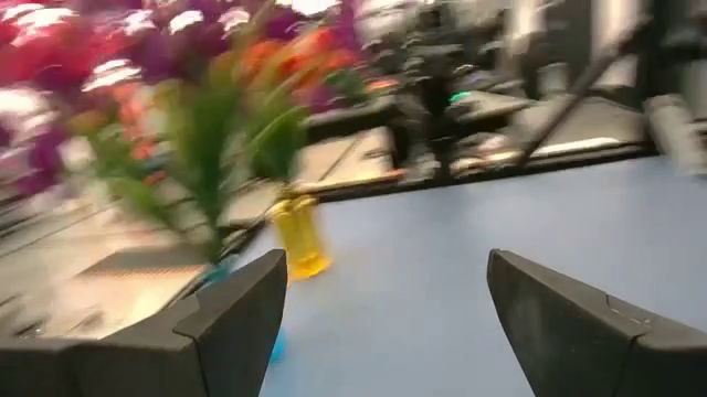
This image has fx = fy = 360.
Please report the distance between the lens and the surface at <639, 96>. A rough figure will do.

approximately 24 in

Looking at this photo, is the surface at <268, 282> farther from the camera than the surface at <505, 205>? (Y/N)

N

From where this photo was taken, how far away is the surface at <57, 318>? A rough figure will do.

approximately 87 in

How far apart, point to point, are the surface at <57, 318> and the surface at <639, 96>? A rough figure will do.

approximately 117 in

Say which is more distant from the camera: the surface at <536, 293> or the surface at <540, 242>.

the surface at <540, 242>

